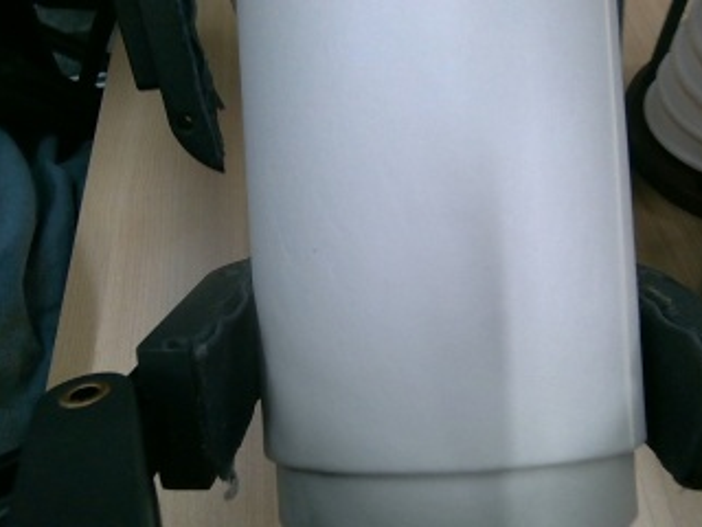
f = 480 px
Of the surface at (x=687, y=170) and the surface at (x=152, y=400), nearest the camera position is the surface at (x=152, y=400).
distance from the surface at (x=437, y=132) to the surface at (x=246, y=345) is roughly 45 millimetres
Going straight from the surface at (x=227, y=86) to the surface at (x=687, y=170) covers 238 millimetres.
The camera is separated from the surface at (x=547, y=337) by 64 millimetres.
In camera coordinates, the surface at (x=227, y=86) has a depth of 275 millimetres.
